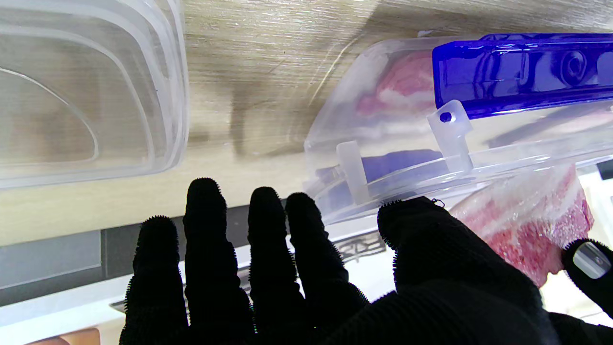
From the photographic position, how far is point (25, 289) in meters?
0.307

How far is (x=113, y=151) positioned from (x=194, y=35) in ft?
0.347

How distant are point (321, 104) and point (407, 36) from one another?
2.30 inches

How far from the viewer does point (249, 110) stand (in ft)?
0.484

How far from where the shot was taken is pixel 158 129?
5.62 inches

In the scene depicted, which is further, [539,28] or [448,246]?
[539,28]

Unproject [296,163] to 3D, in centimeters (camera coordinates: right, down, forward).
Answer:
(-1.0, -0.9, 27.4)

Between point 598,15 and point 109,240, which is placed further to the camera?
point 109,240

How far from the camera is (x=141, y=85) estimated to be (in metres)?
0.106

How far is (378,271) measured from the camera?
1.593ft

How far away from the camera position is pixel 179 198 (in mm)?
297

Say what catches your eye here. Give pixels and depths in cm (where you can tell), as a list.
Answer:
- lid [90, 91]: 10.1 cm
- container wall [383, 158]
- blue latch [517, 71]

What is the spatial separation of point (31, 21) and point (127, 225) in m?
0.376

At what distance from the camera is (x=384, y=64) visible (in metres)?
0.129

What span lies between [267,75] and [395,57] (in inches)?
2.44

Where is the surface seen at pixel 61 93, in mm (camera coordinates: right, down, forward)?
(-96, -31, 99)

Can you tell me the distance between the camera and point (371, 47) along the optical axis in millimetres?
120

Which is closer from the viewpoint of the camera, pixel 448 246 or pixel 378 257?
pixel 448 246
